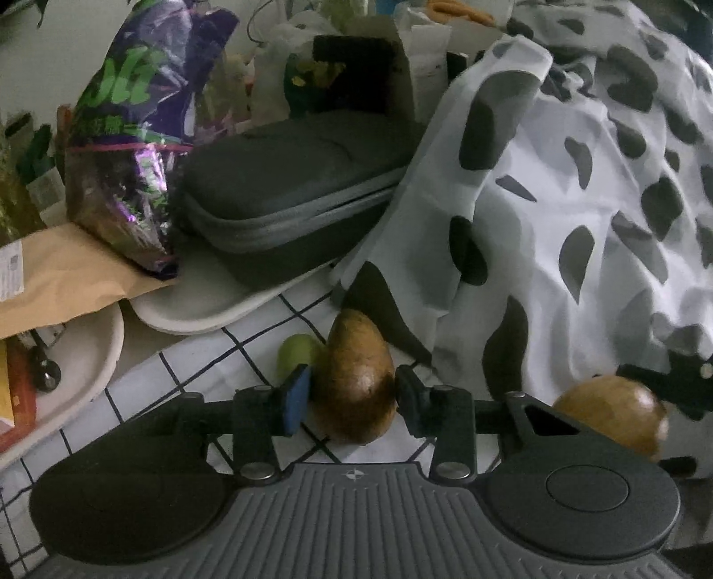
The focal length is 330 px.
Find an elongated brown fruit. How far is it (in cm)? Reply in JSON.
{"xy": [359, 379], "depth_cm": 14.8}
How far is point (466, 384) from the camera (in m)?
0.189
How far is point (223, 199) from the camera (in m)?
0.180
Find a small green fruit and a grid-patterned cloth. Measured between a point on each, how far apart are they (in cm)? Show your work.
Small green fruit: at (297, 354), depth ~ 17.7 cm
Grid-patterned cloth: at (214, 352), depth ~ 19.5 cm
Difference across the image ~ 5.7 cm
Depth difference = 19.5 - 17.7 = 1.8 cm
Straight-line distance = sqrt(difference across the image**2 + depth difference**2) = sqrt(5.7**2 + 1.8**2) = 6.0 cm
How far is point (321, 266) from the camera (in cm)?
22.9
